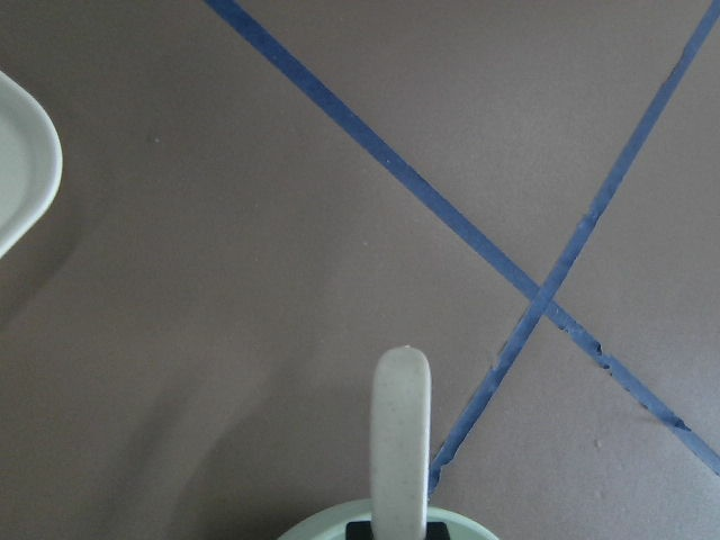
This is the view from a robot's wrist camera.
**Question:** For this image, determine the depth of the spot at pixel (303, 514). I need it in cm. Roughly is fine. Tell me briefly.
**Answer:** 24 cm.

**Question:** Distance from camera: which is greater, the spot at pixel (458, 214) or the spot at pixel (664, 384)? Tell me briefly.
**Answer:** The farther one is the spot at pixel (664, 384).

**Question:** Estimate, in the real 3D scene, the distance from the spot at pixel (144, 325) to the spot at pixel (197, 335). I need it in cm. Roughly is fine. Tell me briefly.
**Answer:** Around 2 cm, point to point.

**Question:** Based on this photo, what's the distance between the spot at pixel (180, 360) and the spot at pixel (458, 214)? I need it in cm. Roughly is fine. Tell me briefly.
**Answer:** Looks like 15 cm.

**Question:** What's the length of the vector from the spot at pixel (641, 370) to the spot at pixel (303, 514)? I need it in cm. Roughly is fine. Tell me briefly.
**Answer:** Best guess: 21 cm.

**Question:** The spot at pixel (641, 370) closer than the spot at pixel (144, 325)?
**Answer:** no

